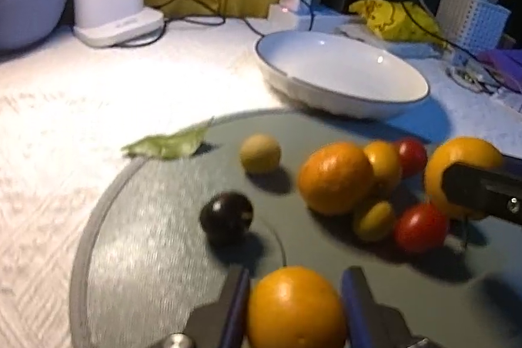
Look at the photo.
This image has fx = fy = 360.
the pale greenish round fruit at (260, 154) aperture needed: 1.0 in
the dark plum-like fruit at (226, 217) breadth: 1.1 in
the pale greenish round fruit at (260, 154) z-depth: 8.5 in
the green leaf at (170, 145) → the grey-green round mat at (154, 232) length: 2.9 in
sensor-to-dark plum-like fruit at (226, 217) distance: 6.8 in
